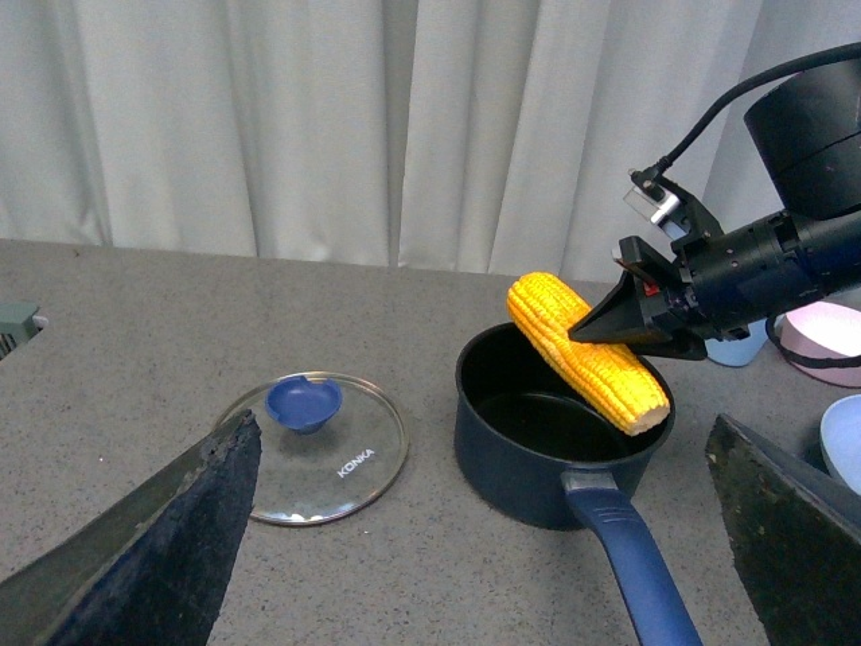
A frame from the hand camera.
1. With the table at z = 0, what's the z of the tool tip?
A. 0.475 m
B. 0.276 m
B
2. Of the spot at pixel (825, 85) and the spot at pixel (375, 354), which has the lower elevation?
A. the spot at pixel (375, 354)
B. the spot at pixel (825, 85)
A
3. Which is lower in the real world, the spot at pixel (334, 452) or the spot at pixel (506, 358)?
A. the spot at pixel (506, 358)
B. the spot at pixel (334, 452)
B
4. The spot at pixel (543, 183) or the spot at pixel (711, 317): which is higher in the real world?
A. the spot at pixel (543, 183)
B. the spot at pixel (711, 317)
B
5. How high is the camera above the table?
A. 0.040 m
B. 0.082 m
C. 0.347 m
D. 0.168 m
C
